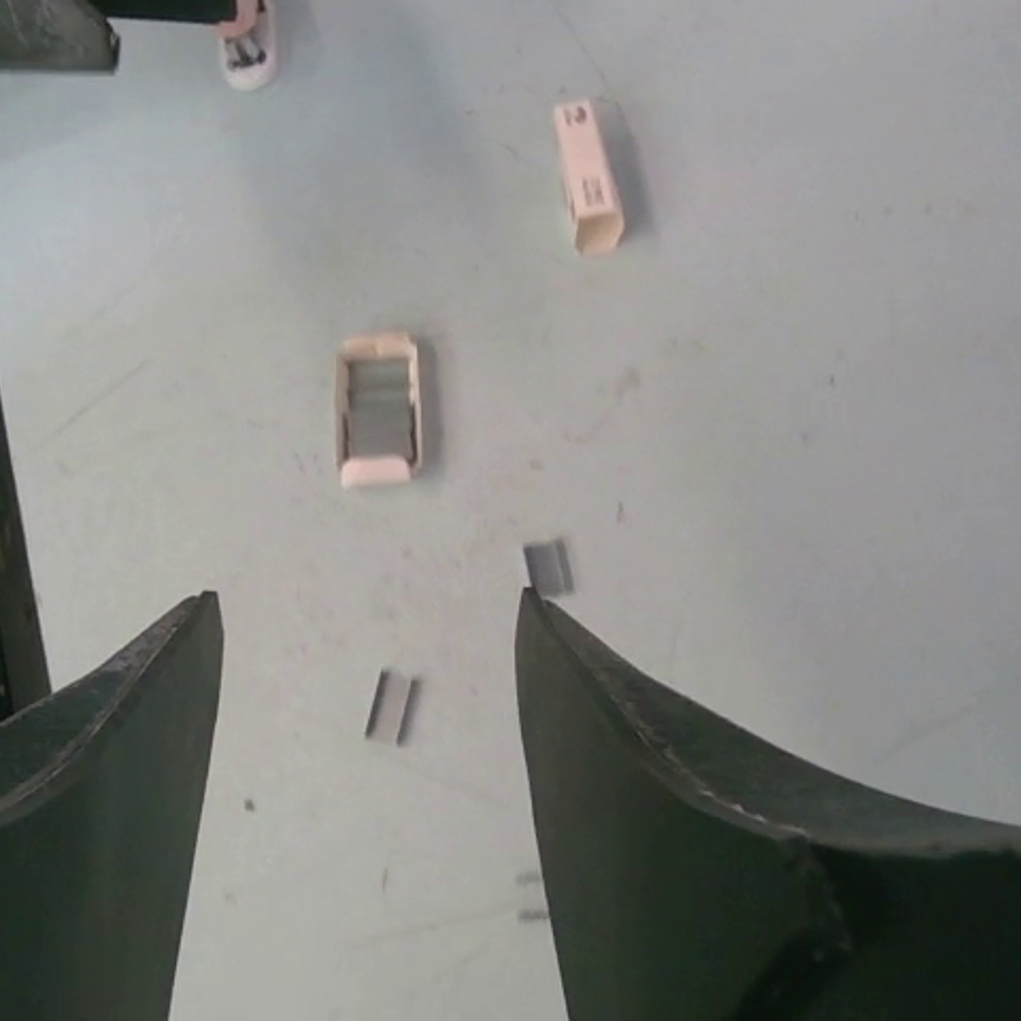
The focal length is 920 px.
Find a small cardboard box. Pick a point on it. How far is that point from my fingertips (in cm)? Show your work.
Where the fingertips would meet: at (365, 615), depth ~ 14.9 cm
Small cardboard box: at (596, 213), depth ~ 36.3 cm
Ahead = object depth - fingertip depth = 36.3 - 14.9 = 21.4 cm
Right of the fingertips ~ 8.9 cm
Down from the fingertips ~ -13.5 cm
Total distance = sqrt(ahead**2 + right**2 + down**2) = sqrt(21.4**2 + 8.9**2 + (-13.5)**2) = 26.8 cm
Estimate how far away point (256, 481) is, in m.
0.390
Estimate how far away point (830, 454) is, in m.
0.348
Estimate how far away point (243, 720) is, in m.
0.362
